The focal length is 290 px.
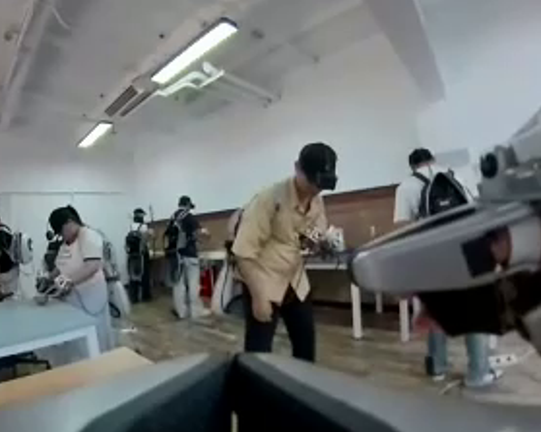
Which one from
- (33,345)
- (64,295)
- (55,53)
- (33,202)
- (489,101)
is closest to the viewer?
(33,345)

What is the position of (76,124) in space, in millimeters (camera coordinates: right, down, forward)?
(-3714, -1783, 4756)

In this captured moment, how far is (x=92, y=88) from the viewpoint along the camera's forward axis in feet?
11.760

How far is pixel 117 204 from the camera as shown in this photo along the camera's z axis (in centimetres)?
541.1

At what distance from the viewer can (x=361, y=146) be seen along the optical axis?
10.698 feet

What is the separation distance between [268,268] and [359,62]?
282.4 centimetres

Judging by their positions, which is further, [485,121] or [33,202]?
[33,202]

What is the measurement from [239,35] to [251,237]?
2.510 meters

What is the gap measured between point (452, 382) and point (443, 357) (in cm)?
18.9

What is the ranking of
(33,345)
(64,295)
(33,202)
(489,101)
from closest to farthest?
(33,345), (64,295), (489,101), (33,202)

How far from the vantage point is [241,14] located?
247.8cm

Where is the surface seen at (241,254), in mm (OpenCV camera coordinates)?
(-146, 199, 1480)

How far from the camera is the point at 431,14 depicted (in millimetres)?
2456

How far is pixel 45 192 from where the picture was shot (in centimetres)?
441.7

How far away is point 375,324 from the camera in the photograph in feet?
9.648

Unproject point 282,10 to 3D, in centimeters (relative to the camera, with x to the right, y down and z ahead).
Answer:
(16.9, -207.0, 260.1)

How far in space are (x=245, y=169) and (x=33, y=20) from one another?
317.2 centimetres

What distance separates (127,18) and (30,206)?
3904 millimetres

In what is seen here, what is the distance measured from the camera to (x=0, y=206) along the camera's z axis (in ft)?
12.629

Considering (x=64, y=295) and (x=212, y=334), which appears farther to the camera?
(x=212, y=334)

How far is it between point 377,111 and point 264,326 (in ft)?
8.706

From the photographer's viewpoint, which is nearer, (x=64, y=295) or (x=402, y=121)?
(x=64, y=295)

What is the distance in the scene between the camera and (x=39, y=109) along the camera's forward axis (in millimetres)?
3772
